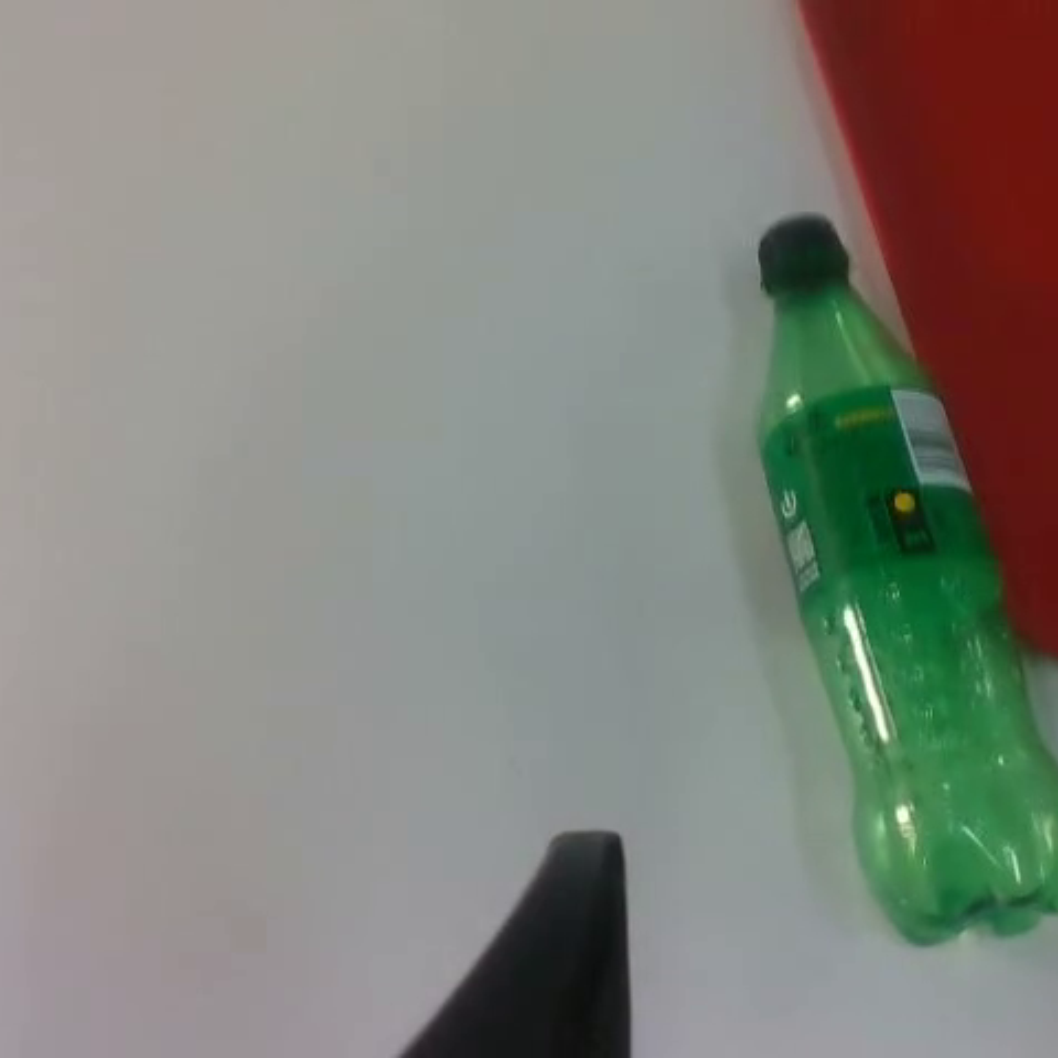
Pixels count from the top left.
Set the gripper width for the bottle at <970, 827>: how wide is it? Tell me briefly.
5.8 cm wide.
How long is the bottle at <970, 827> please? Tell me briefly.
Maybe 24.4 cm.
